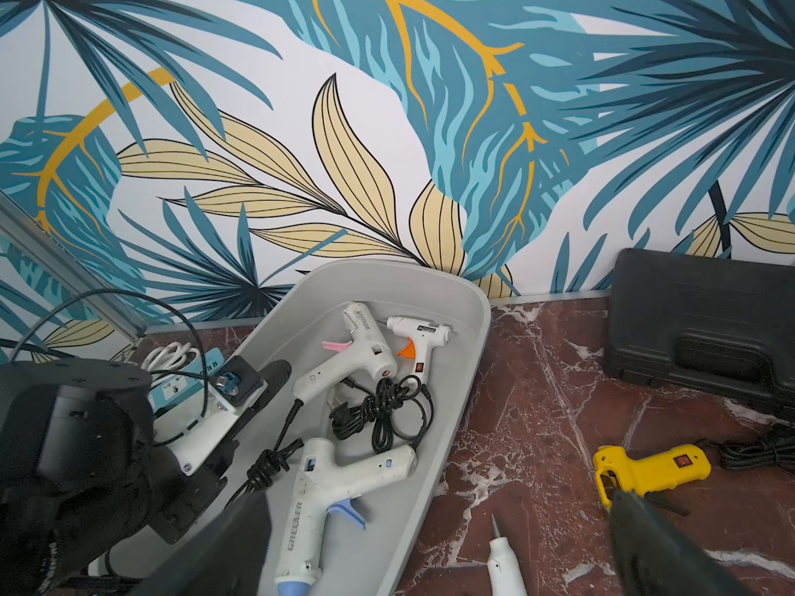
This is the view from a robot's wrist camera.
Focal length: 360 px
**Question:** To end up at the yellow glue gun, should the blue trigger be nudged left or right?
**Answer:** Right.

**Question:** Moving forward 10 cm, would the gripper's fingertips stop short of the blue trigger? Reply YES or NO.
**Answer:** YES.

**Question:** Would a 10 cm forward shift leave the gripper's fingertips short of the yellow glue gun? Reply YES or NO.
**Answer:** YES.

